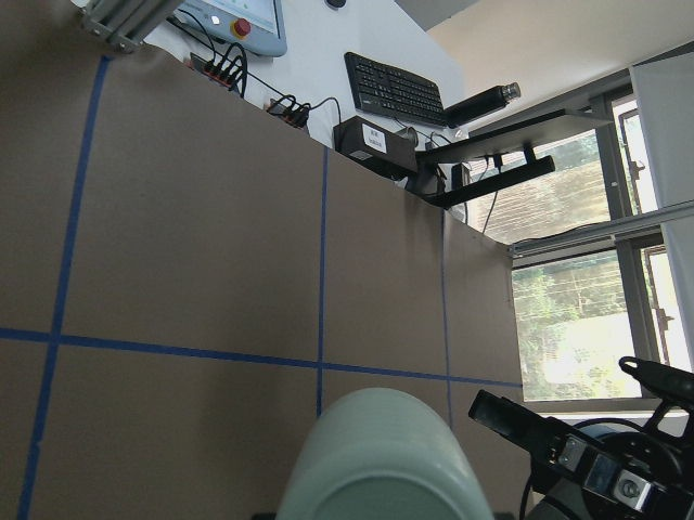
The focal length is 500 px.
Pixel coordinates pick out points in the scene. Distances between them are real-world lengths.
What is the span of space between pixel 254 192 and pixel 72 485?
1.459 ft

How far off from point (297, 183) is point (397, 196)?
0.978ft

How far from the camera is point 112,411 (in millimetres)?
544

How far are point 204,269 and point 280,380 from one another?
0.648 feet

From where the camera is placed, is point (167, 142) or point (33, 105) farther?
point (167, 142)

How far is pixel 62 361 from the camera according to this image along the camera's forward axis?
20.35 inches

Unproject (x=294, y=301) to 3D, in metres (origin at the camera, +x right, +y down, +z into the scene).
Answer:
(-0.082, 0.062, 0.784)

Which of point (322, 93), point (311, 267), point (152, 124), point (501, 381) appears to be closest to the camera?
point (152, 124)

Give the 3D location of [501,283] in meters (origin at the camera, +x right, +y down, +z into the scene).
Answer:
(0.428, 0.059, 1.397)

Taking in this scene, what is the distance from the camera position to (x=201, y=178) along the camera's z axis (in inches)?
27.41

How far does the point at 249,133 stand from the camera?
0.782 meters

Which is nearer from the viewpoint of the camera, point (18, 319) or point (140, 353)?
point (18, 319)

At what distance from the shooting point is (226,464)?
2.086ft

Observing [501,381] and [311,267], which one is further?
[501,381]

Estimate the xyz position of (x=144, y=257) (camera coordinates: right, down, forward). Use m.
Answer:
(-0.245, -0.006, 0.610)

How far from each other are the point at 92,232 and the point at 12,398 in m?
0.190

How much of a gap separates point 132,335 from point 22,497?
0.609ft

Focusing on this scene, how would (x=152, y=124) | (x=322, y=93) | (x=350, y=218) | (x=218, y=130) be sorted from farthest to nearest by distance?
(x=322, y=93) > (x=350, y=218) > (x=218, y=130) > (x=152, y=124)

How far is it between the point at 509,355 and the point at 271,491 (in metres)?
0.850

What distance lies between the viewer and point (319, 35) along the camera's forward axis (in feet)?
3.791

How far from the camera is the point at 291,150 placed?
0.847 meters

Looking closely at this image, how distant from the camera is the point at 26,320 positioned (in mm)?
500

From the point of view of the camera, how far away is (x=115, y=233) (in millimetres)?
588
